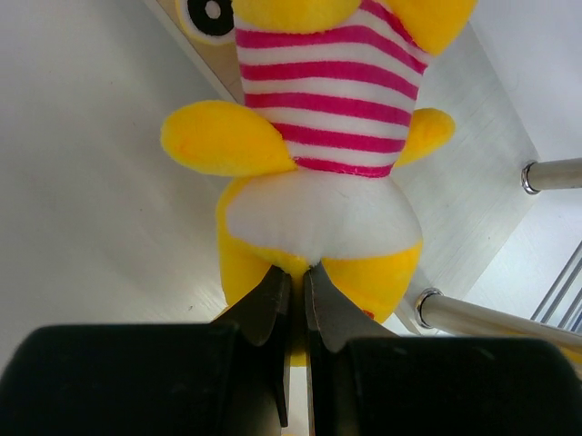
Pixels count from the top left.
The held yellow toy at x=318, y=136 sits 5.0 inches from the camera.
Between the held yellow toy at x=318, y=136 and the surface at x=291, y=195, the distance is 0.9 inches.
Of the surface at x=351, y=250 and the surface at x=522, y=312, the more distant from the viewpoint is the surface at x=522, y=312.
The surface at x=145, y=110 is at a depth of 9.7 inches.
Between the surface at x=190, y=35 and the surface at x=285, y=258, the more distant from the lens is the surface at x=190, y=35.
Looking through the camera, the surface at x=291, y=195 is about 5.0 inches away.
The surface at x=391, y=77 appears at a camera distance of 5.0 inches.
